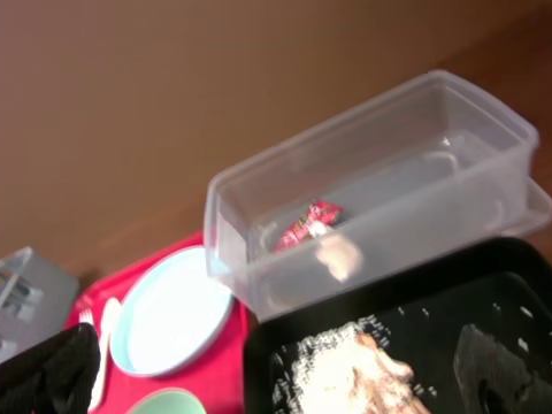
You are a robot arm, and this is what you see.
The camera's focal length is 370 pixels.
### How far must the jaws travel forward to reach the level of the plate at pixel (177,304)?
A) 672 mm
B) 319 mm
B)

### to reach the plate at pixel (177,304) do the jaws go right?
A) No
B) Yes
A)

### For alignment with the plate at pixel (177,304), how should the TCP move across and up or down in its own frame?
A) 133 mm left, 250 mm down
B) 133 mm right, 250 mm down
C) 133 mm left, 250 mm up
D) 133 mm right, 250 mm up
A)

